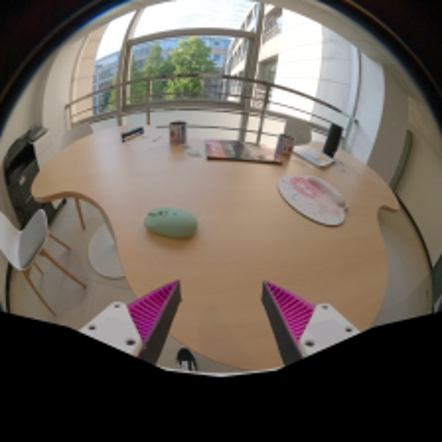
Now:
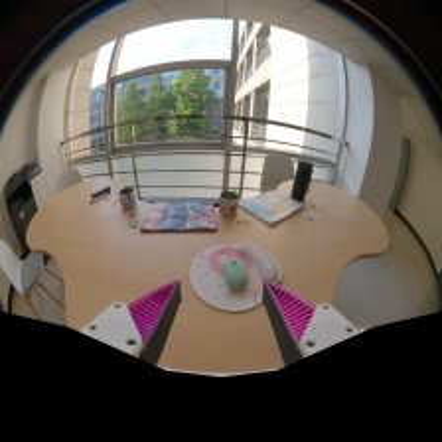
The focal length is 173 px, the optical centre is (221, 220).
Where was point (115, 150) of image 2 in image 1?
[126, 107]
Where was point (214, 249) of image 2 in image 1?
[289, 177]
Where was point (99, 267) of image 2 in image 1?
[168, 190]
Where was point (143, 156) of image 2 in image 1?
[157, 112]
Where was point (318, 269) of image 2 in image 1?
[364, 205]
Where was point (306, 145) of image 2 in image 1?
[320, 115]
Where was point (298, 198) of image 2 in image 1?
[330, 154]
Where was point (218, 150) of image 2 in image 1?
[236, 110]
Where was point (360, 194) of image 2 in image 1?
[366, 167]
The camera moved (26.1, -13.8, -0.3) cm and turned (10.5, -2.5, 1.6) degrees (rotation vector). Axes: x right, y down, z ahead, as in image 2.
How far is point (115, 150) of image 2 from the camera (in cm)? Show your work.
In image 1: (126, 107)
Lens distortion: too large to triangulate
Estimated depth ~ 181.1 cm
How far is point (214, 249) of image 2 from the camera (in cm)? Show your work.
In image 1: (289, 177)
Lens distortion: too large to triangulate
Estimated depth ~ 52.2 cm
